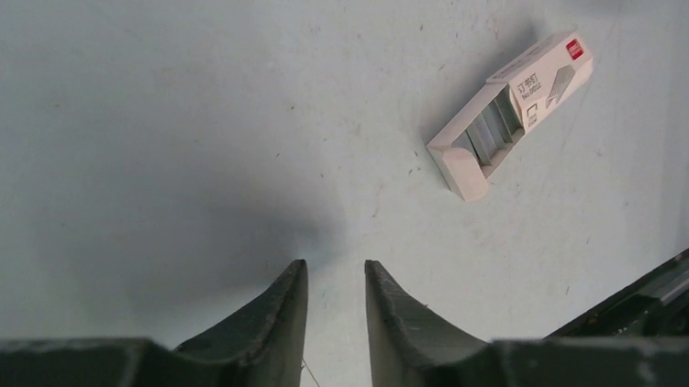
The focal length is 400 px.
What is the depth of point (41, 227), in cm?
10.7
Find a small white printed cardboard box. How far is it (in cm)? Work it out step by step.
Location: (524, 92)
Edge pixels: (486, 85), (532, 128)
Apparent size = √((532 − 486)² + (128 − 85)²) = 63 px
Physical size ≈ 3.1 cm
Distance = focal length × physical size / apparent size = 400 × 3.1 / 63 = 19.7 cm
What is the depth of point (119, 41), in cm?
11.1
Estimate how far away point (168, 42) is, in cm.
11.7
